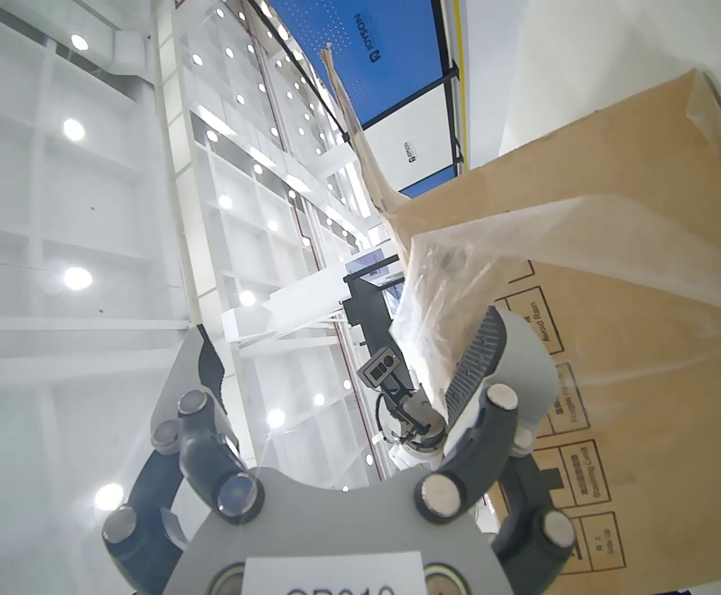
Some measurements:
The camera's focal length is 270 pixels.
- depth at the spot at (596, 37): 14 centimeters
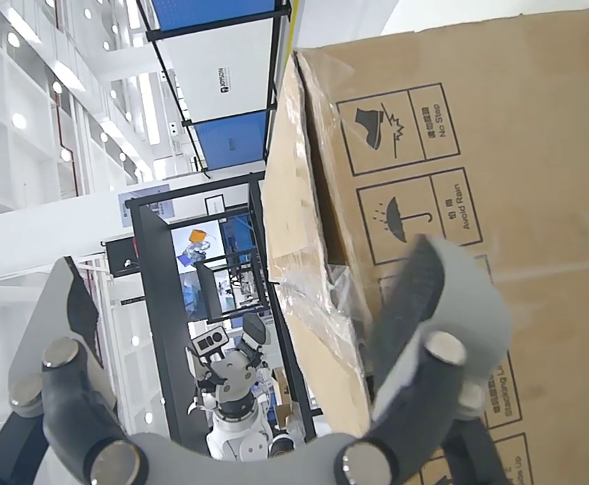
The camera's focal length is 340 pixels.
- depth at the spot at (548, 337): 15 centimeters
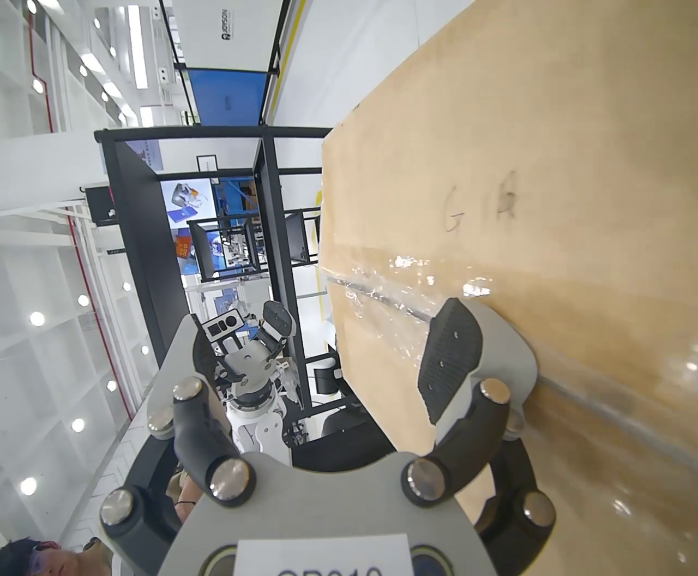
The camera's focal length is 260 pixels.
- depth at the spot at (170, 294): 70 centimeters
